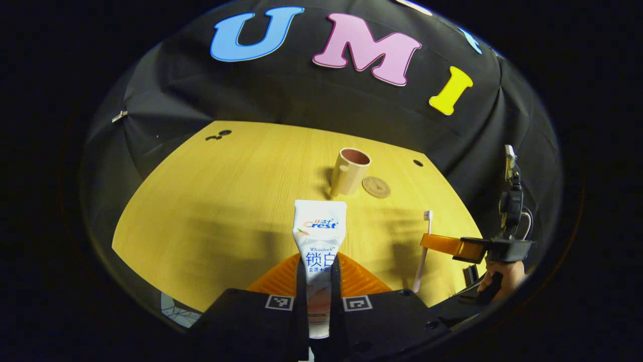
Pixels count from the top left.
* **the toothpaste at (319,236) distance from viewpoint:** 12 centimetres
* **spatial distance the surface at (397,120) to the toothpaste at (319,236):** 68 centimetres
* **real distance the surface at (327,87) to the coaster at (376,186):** 43 centimetres
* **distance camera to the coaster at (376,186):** 46 centimetres
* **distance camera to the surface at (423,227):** 37 centimetres
